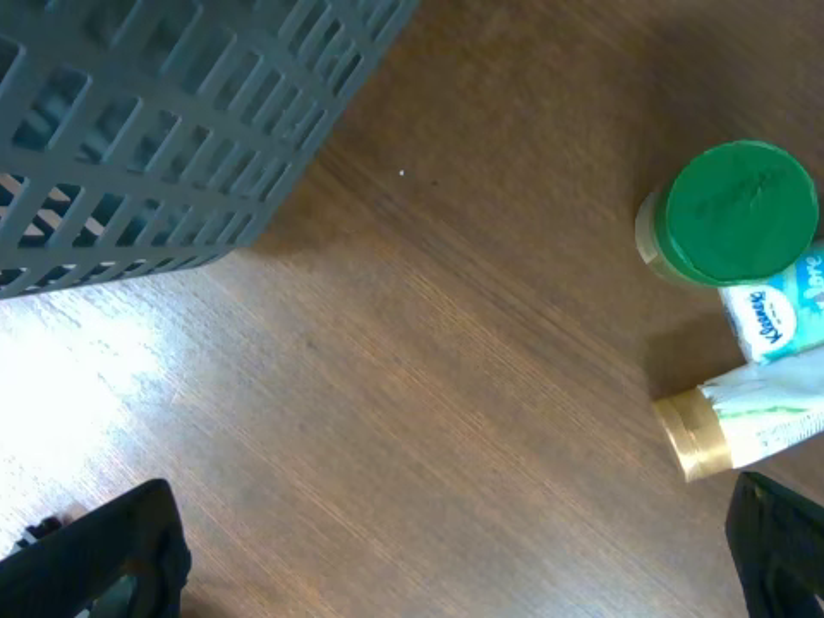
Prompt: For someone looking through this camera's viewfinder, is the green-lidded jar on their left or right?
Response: right

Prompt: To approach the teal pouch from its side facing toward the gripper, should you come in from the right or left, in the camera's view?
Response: left

